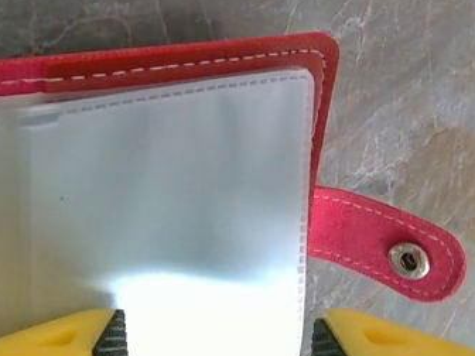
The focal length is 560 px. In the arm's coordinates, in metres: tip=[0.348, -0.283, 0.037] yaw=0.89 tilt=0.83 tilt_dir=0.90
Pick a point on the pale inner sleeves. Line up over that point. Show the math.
Pale inner sleeves: at (161, 184)
Where the gripper would land: (182, 310)
Error right in the picture ≈ -0.001 m
Error up in the picture ≈ 0.025 m
Picture right, in the arm's axes = (cos(yaw), sin(yaw)) = (cos(0.89), sin(0.89)) = (0.629, 0.777)
Picture up, in the arm's axes = (-sin(yaw), cos(yaw)) = (-0.777, 0.629)
Move = error right × picture right + error up × picture up = -0.001 × (0.629, 0.777) + 0.025 × (-0.777, 0.629) = (-0.020, 0.015) m
New position = tip + move = (0.348, -0.283) + (-0.020, 0.015) = (0.328, -0.268) m
Length of the move = √((-0.020)² + 0.015²) = 0.025 m
Lined up already (within 0.02 m)? 0.025 ≥ 0.02, so no
